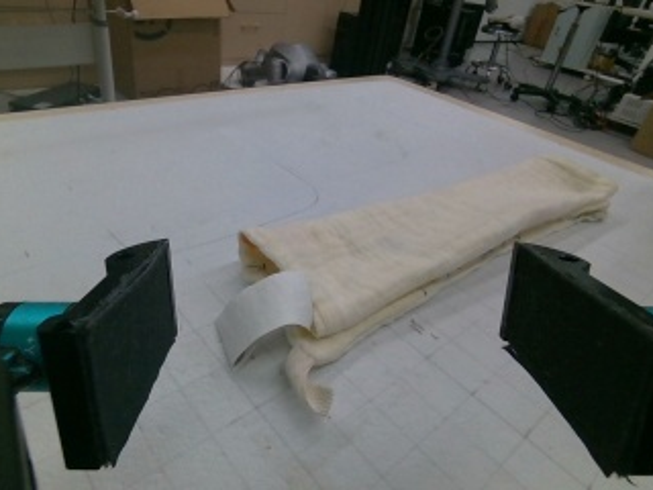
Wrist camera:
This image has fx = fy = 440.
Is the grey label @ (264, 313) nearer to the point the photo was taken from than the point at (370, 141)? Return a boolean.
true
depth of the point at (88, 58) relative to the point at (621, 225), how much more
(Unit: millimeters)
around 1325 millimeters
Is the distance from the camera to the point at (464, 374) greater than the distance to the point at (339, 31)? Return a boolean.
false
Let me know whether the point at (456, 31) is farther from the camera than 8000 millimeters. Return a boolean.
false
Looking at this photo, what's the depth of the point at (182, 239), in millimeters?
around 248 millimeters
